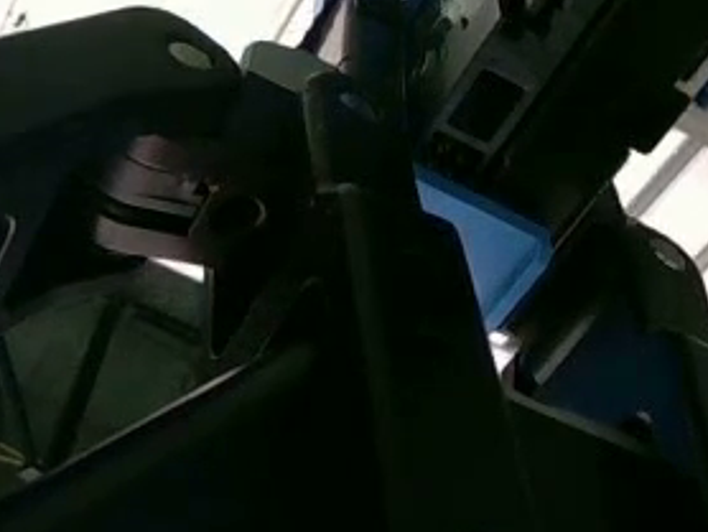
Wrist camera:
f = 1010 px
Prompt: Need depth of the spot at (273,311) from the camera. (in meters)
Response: around 0.102 m

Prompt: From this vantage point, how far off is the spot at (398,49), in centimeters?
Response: around 13.8 cm

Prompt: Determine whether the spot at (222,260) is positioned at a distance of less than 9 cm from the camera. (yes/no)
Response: no

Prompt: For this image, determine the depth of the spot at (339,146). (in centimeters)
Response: around 10.8 cm

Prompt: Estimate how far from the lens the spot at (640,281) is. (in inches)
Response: around 4.7 in

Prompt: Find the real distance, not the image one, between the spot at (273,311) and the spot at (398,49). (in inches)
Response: around 2.1 in

